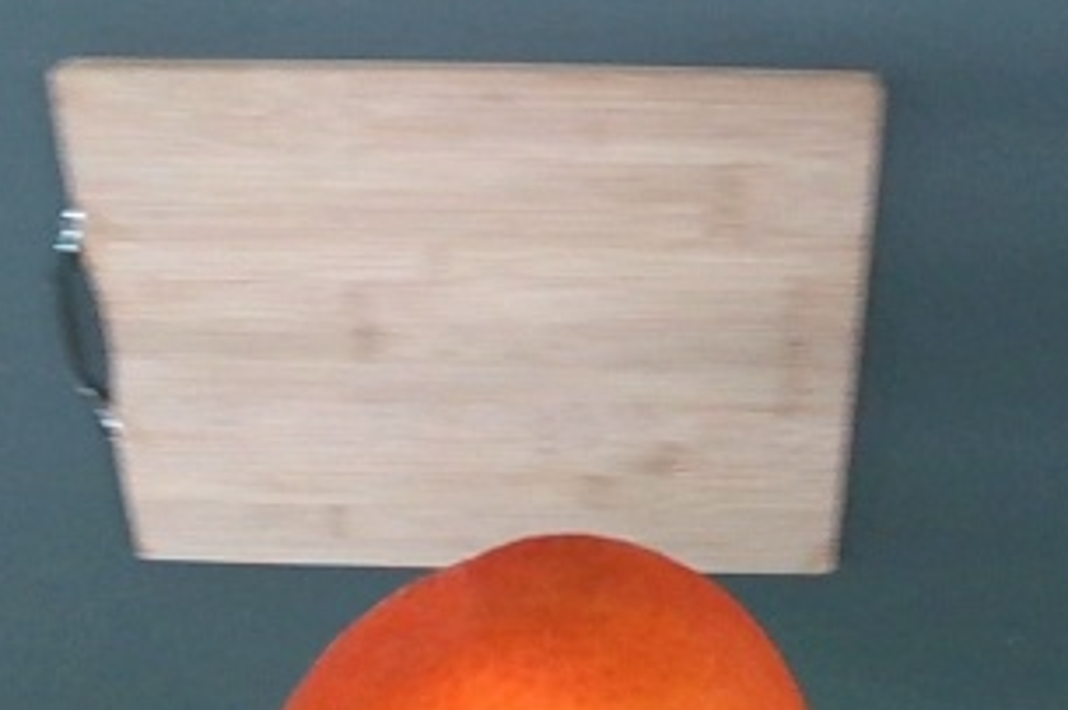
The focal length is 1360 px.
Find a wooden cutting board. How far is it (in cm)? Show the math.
Position in the image: (432, 309)
Opposite edges: (100, 311), (859, 321)
Apparent size = sqrt((859 - 100)^2 + (321 - 311)^2) = 759 px
Actual size: about 32.9 cm
Distance from the camera = focal length * actual size / apparent size = 1360 * 32.9 / 759 = 59.0 cm
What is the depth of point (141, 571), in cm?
66.0
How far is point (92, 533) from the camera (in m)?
0.651
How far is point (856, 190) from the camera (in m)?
0.558
